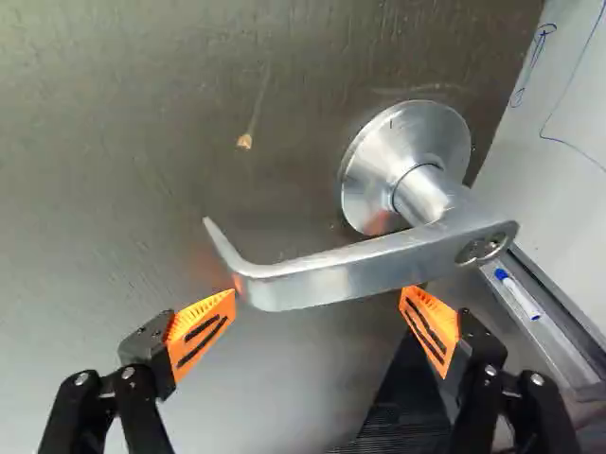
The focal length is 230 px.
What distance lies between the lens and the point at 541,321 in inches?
15.70

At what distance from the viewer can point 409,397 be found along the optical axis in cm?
87.1

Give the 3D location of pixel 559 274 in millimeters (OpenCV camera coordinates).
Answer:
(463, 70, 409)

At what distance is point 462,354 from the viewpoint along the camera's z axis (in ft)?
0.366

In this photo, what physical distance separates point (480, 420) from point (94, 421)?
160mm

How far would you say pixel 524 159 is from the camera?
1.532ft

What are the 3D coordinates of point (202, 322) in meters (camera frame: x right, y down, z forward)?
(-0.069, 0.054, 0.143)

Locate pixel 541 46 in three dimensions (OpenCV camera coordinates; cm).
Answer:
(45.1, -37.4, 41.6)

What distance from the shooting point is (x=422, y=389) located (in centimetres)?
89.1

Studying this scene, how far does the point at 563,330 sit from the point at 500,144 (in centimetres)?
40.4

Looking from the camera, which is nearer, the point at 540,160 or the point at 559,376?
the point at 559,376

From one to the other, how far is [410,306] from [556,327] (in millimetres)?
436

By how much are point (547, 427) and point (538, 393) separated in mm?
15

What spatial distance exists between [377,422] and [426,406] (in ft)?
0.666

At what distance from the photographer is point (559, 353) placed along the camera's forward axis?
1.147 ft

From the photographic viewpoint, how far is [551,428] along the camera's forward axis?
7.8 centimetres

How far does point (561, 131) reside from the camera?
15.61 inches

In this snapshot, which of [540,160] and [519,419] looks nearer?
[519,419]

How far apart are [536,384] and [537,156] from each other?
0.546 m

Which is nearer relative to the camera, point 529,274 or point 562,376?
point 562,376

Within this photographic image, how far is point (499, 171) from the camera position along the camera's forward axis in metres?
0.523

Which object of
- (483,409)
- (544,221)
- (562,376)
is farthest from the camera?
(544,221)

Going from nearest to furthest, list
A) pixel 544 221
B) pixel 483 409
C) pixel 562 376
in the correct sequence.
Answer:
pixel 483 409 < pixel 562 376 < pixel 544 221
